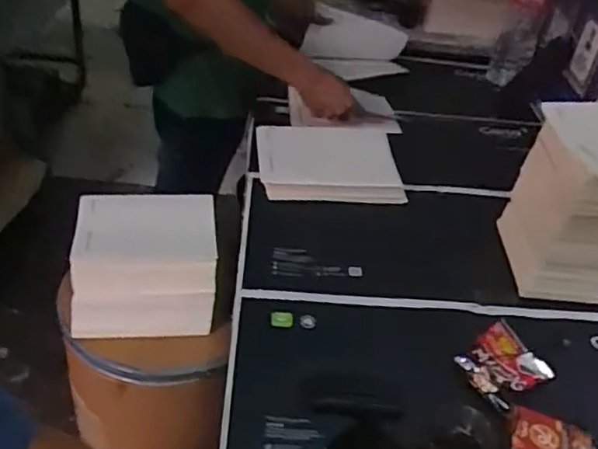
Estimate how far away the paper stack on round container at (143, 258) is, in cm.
103.9
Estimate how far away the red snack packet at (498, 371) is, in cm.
72.6
